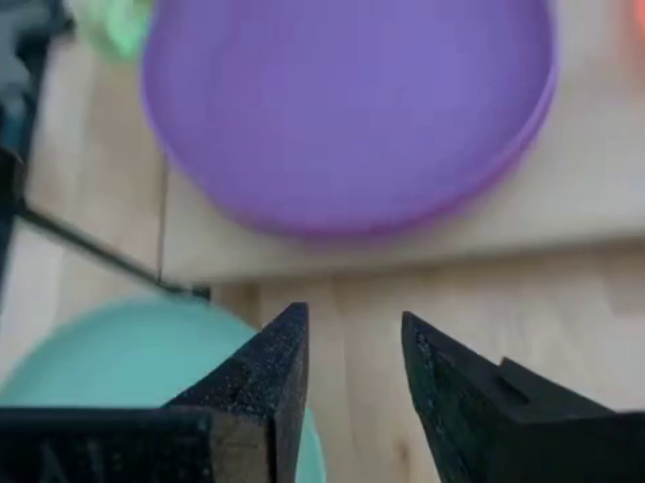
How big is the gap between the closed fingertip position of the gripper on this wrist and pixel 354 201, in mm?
98

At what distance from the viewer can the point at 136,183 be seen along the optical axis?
31.1 centimetres

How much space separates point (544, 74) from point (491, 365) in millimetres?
154

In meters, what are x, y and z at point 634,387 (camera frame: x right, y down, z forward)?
(0.150, 0.070, 0.212)

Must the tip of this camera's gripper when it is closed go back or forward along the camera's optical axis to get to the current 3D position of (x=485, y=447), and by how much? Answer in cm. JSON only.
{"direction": "back", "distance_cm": 4.5}

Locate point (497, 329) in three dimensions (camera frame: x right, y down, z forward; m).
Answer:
(0.092, 0.046, 0.231)

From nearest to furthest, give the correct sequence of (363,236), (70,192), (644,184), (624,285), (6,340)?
(363,236) < (644,184) < (624,285) < (6,340) < (70,192)

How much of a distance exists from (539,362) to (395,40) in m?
0.180

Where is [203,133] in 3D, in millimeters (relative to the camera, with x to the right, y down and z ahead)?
(-60, -54, 217)

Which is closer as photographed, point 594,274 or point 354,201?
point 354,201

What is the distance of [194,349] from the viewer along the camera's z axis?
0.244 m

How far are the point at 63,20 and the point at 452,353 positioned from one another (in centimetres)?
47.6

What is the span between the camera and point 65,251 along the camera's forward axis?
30.3 cm

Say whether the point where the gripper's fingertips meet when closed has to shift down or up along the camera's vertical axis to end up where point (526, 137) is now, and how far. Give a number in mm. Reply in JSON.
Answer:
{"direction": "up", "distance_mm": 60}

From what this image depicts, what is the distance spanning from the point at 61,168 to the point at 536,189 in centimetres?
33.1

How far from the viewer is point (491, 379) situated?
0.068m

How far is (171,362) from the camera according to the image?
0.806ft

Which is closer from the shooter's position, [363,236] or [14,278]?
[363,236]

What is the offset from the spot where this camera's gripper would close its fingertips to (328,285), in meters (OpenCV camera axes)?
(-0.004, 0.007, 0.147)

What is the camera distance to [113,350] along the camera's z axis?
0.250 m

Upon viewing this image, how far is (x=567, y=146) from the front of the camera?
0.720 ft

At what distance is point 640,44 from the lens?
0.234 meters

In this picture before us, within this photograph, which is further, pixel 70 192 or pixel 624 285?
pixel 70 192

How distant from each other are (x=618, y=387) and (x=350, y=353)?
0.430ft

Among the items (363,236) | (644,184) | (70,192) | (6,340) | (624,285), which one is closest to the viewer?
(363,236)

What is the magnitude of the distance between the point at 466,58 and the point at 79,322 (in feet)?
0.832

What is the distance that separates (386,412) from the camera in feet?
0.744
